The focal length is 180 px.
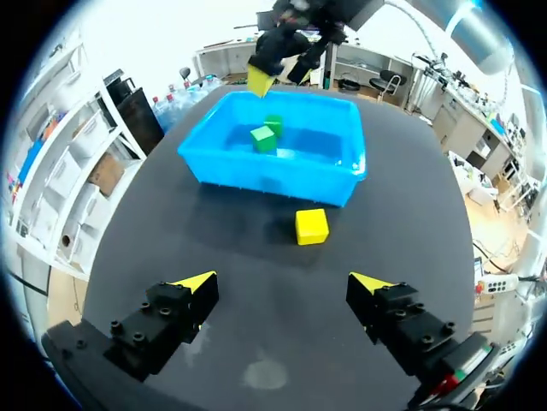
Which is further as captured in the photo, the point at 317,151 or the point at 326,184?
the point at 317,151

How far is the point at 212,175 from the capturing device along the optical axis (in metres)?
0.231

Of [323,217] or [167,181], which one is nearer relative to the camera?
[323,217]

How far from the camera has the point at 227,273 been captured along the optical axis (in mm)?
193

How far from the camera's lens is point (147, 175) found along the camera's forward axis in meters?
0.280

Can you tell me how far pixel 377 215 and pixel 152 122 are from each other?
1798 millimetres

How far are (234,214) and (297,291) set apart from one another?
125mm

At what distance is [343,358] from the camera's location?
13.8 cm

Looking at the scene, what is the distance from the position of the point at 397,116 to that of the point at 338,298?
0.471m

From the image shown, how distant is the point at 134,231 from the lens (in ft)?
0.720

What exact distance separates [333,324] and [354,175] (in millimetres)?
159

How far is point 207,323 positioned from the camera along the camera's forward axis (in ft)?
0.530

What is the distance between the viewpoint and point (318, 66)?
186mm

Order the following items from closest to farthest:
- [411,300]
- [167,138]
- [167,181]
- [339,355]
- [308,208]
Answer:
[411,300] → [339,355] → [308,208] → [167,181] → [167,138]

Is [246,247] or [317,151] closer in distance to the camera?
[246,247]

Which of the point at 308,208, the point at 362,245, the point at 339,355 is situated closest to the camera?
the point at 339,355

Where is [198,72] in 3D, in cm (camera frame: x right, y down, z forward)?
(-113.3, -186.8, 173.0)

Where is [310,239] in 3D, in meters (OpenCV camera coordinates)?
(0.031, 0.032, 0.192)

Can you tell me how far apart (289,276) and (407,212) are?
198mm

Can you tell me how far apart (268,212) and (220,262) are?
8.8 cm

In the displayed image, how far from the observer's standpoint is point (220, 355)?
0.142m

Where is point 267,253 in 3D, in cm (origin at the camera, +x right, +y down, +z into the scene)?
(-1.6, 5.1, 20.4)

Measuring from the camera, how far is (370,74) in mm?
1678
